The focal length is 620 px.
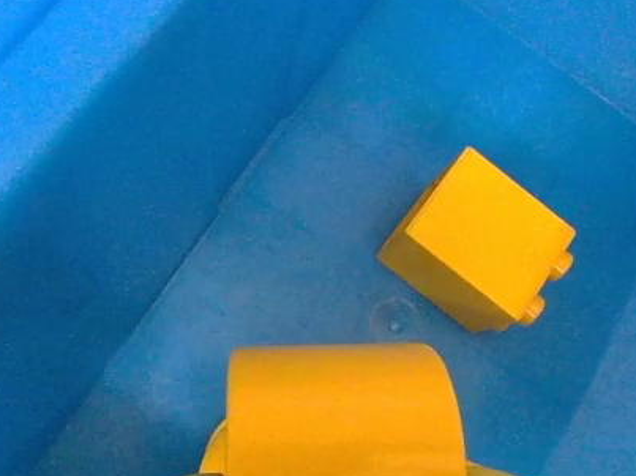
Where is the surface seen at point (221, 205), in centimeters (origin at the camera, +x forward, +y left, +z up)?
(18.3, 2.8, 0.9)

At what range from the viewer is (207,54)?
3.99 inches

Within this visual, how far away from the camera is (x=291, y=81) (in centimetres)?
16.8

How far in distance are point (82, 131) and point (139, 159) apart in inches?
0.91

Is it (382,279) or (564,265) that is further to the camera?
(382,279)

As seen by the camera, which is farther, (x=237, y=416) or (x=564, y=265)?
(x=564, y=265)

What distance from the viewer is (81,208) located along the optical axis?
3.62 inches

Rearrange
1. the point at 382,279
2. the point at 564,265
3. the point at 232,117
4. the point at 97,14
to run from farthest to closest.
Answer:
the point at 382,279, the point at 564,265, the point at 232,117, the point at 97,14

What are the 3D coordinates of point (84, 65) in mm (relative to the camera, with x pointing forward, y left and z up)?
(76, 28, 21)

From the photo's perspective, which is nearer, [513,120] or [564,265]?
[564,265]

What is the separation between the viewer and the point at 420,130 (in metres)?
0.201

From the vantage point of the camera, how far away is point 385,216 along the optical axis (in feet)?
0.631

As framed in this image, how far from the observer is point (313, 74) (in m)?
0.188

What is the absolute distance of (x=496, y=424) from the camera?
182 mm

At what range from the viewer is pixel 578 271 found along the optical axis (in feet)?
0.650

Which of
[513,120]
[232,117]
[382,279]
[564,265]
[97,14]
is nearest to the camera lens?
[97,14]

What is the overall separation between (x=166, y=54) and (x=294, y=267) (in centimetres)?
10.3

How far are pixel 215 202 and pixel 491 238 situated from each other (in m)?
0.076

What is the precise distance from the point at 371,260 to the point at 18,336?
0.111 metres

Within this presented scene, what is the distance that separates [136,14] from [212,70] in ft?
0.098

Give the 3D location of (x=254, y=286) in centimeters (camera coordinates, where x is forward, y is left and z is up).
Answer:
(18.1, 1.8, -1.4)

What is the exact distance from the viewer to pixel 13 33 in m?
0.075

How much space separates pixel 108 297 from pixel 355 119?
3.99 inches
